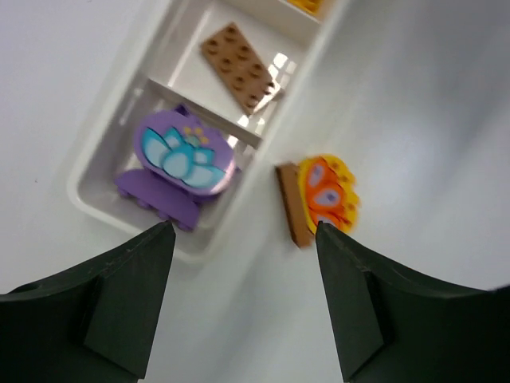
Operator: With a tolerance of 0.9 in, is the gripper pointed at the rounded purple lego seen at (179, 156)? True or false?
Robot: false
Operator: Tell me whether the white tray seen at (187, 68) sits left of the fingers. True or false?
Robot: true
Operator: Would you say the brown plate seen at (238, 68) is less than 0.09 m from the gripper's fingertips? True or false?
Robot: false
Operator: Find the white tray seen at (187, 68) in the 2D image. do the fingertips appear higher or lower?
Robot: lower
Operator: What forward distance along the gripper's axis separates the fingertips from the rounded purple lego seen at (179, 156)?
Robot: 5.3 cm
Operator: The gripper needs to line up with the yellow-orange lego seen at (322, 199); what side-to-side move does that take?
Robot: 5.3 cm to the right
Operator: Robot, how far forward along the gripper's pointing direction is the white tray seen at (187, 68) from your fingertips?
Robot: 14.4 cm
